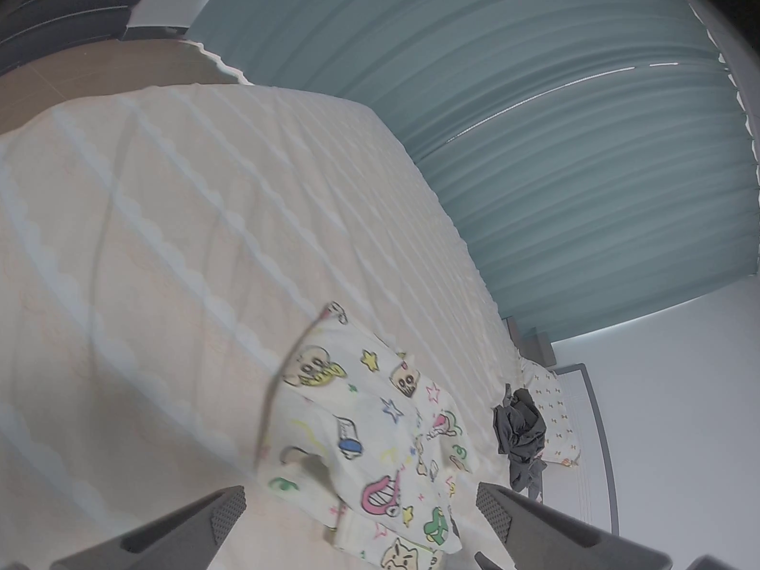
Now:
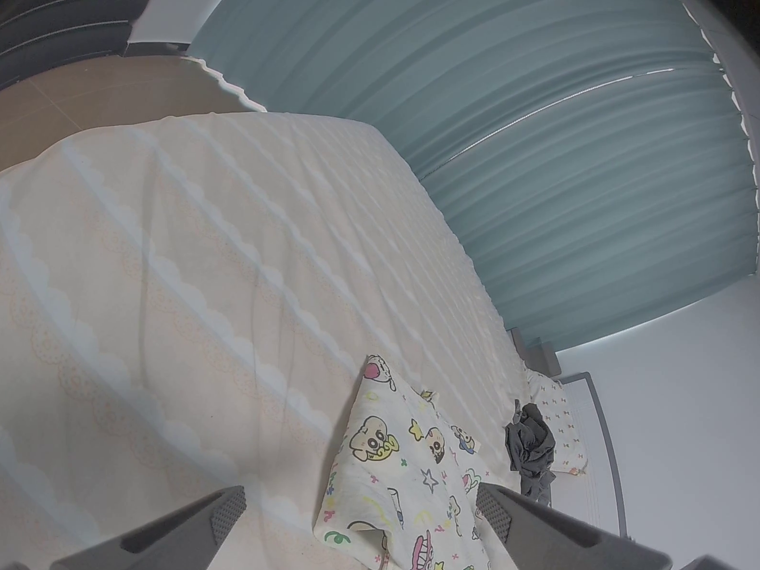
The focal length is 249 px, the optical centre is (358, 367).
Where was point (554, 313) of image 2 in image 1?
[549, 302]
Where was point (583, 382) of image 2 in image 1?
[578, 373]
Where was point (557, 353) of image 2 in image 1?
[552, 344]
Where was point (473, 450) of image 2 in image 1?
[455, 416]
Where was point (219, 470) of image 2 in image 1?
[151, 392]
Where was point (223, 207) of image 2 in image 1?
[193, 159]
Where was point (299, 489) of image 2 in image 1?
[239, 427]
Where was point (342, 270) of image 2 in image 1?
[312, 225]
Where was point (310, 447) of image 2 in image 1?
[256, 385]
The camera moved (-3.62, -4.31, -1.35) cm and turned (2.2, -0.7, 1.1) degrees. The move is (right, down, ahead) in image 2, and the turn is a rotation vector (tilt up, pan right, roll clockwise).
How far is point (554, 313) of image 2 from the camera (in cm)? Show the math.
Same point in image 1: (549, 302)
Lens distortion: too large to triangulate
Depth ~ 154.3 cm
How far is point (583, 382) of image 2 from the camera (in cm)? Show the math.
Same point in image 1: (578, 373)
Lens distortion: too large to triangulate
Depth ~ 141.2 cm
